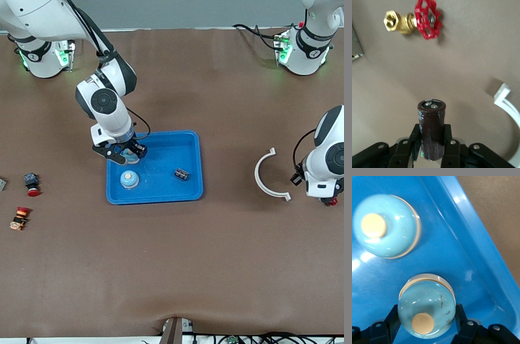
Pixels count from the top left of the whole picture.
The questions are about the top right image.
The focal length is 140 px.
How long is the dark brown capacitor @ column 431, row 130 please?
6.4 cm
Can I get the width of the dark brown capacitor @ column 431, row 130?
2.4 cm
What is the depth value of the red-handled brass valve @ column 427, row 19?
16.7 cm
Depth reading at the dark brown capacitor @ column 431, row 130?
13.4 cm
